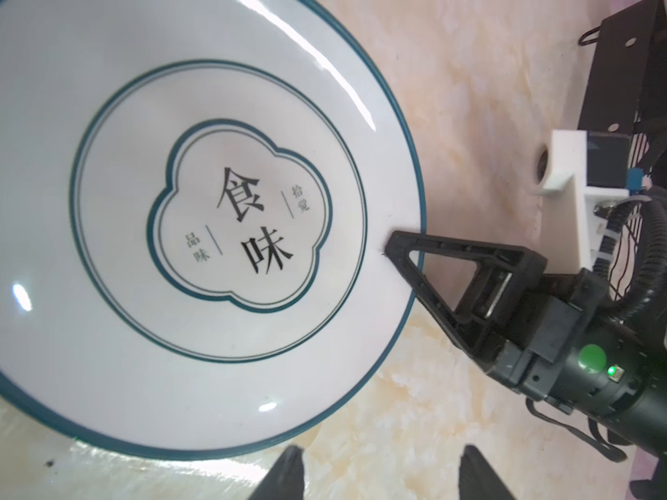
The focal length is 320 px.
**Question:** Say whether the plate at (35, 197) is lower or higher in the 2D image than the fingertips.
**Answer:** Higher

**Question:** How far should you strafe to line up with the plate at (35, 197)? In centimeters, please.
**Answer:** Left: 11.1 centimeters

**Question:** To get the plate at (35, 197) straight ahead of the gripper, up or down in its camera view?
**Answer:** Up

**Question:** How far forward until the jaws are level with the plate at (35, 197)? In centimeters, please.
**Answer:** 4.5 centimeters

